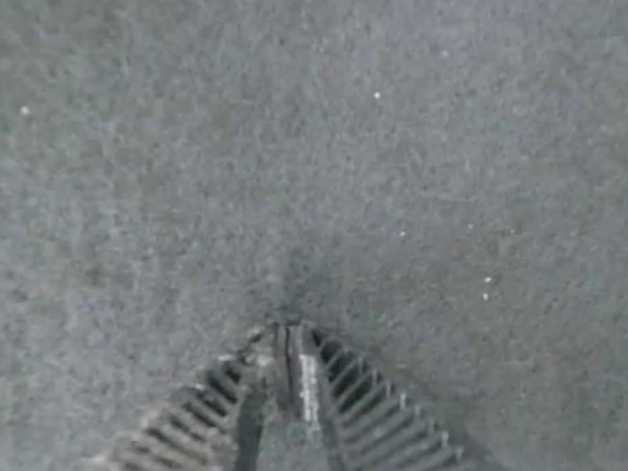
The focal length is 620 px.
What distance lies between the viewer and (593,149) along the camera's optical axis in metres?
0.115

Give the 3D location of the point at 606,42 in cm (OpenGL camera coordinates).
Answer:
(5.2, 3.4, -11.1)

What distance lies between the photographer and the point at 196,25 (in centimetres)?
10.8

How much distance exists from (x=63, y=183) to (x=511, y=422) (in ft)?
0.324

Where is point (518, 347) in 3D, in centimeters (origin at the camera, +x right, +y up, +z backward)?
(4.1, -2.3, -12.3)

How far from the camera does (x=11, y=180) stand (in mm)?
112

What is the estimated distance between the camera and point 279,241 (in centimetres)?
11.6

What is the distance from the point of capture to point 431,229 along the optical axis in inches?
4.60

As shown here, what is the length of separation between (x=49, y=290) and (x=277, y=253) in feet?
0.139

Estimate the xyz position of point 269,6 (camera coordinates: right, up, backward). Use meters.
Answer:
(-0.008, 0.039, -0.107)

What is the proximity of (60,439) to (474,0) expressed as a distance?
0.113 meters

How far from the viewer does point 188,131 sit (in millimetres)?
111

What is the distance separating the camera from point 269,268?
117 mm

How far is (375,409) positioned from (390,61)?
0.197 ft

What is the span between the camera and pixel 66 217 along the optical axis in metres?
0.113

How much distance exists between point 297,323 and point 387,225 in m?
0.026

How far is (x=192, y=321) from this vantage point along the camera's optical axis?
0.388ft
